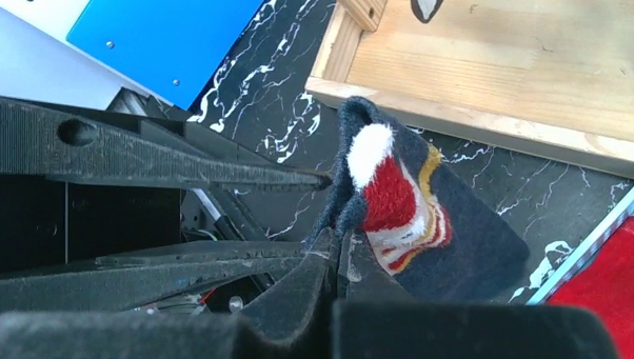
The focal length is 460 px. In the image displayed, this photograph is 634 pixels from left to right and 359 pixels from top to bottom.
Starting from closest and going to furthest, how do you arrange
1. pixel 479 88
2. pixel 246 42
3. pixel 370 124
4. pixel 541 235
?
pixel 370 124, pixel 541 235, pixel 479 88, pixel 246 42

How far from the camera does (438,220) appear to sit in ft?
0.576

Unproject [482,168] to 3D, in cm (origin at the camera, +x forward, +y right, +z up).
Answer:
(43.4, 16.3, 1.0)

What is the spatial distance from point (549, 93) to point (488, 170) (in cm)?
9.2

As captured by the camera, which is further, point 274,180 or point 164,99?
point 164,99

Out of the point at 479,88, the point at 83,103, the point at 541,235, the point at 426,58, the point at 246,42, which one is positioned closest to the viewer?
the point at 541,235

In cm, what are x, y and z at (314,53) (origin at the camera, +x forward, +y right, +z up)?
(56.9, -0.2, 15.6)

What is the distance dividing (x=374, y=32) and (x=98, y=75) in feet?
1.371

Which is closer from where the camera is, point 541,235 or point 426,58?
point 541,235

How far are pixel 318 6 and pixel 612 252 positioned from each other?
1.424 feet

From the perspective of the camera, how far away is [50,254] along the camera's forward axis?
0.157m

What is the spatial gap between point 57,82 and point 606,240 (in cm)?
69.5

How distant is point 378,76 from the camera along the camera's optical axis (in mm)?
509

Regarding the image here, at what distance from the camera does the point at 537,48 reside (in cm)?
42.4

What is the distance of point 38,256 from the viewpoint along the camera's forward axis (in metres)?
0.154

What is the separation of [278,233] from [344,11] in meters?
0.260

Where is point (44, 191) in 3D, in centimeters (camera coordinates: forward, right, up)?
(15.7, -8.7, -0.4)

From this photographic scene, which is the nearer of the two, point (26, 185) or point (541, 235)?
point (26, 185)

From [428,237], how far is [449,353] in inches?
5.83

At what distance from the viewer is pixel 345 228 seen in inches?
5.34

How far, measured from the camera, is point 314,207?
1.718ft

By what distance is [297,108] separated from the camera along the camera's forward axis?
56.4 centimetres

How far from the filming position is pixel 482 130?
39.4cm
